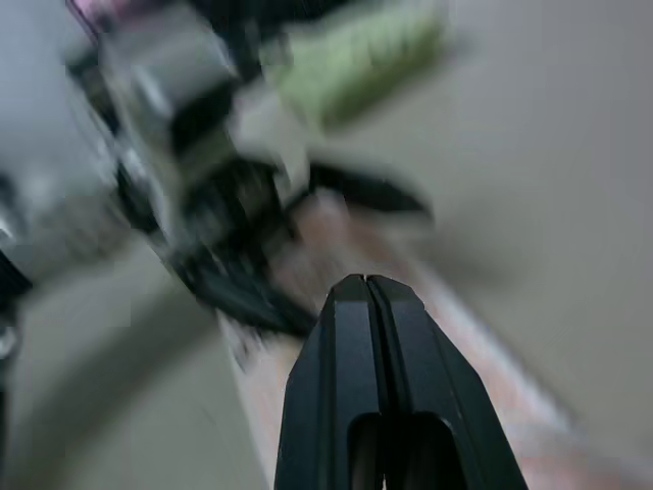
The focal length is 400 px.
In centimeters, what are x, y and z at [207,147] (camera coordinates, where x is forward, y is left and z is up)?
(18.0, 5.3, 4.4)

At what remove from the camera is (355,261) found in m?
0.238

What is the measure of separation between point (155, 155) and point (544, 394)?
18.6cm

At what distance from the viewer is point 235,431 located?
19.5 centimetres

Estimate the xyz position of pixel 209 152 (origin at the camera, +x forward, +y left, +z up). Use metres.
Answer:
(0.185, 0.053, 0.043)

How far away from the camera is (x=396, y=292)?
0.267 ft

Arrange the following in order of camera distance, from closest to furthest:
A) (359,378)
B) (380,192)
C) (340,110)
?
(359,378) < (380,192) < (340,110)

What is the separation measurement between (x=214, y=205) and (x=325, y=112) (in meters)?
0.205

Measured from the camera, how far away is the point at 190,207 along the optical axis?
19.4 centimetres

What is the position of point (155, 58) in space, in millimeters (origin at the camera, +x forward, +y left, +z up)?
(152, 65, 71)

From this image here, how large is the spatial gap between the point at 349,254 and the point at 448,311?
0.071 metres

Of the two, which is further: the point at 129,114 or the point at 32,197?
the point at 32,197

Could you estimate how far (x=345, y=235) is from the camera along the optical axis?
25.5 cm

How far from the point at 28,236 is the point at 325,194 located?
169mm

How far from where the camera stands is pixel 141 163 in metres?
0.195

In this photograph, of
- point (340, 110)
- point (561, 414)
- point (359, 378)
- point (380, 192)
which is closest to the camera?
point (359, 378)

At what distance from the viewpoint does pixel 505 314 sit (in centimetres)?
18.5

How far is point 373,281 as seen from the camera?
91 mm

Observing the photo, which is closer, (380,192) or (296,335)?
(296,335)

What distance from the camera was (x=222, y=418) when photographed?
203 millimetres

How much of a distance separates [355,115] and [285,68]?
88 mm

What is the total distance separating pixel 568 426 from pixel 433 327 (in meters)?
0.114

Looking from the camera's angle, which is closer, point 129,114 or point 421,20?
point 129,114
